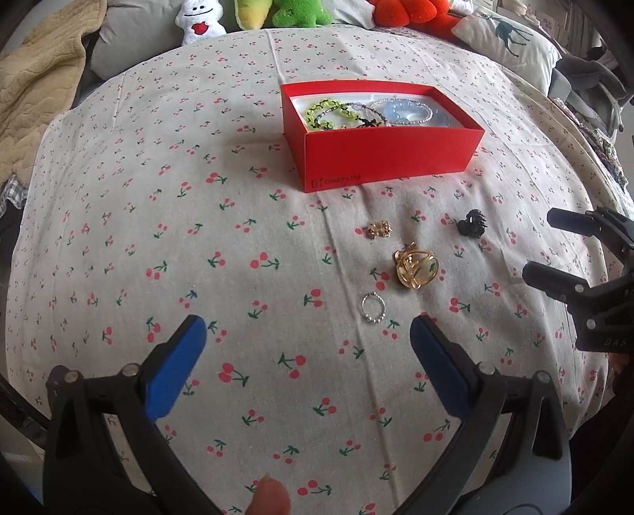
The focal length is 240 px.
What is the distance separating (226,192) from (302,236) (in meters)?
0.07

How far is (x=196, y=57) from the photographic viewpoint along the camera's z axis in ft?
0.98

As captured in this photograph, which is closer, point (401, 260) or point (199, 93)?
point (401, 260)

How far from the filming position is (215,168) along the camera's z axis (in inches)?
7.67

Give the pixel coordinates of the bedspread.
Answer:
(159, 238)

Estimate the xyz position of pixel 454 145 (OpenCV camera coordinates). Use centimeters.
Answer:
(13.3, -9.4, 17.6)

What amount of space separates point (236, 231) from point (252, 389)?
106 mm

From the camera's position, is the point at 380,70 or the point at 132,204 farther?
the point at 380,70

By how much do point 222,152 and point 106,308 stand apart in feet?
0.56

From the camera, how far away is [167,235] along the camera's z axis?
0.544 ft

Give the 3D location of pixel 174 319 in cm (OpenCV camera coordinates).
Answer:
(-8.6, 4.6, 13.8)

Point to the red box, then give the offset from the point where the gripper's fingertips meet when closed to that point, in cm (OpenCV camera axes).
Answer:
(390, 157), offset (6.7, -10.8, 4.5)

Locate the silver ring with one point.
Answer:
[373,308]

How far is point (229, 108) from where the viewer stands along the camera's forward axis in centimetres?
24.6

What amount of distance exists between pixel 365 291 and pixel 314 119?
14.3cm

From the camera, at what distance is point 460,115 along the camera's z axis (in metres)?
0.19

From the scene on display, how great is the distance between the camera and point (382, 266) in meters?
0.16

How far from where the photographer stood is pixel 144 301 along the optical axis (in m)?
0.14

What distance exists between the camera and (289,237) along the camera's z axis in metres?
0.17

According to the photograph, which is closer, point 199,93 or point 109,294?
point 109,294
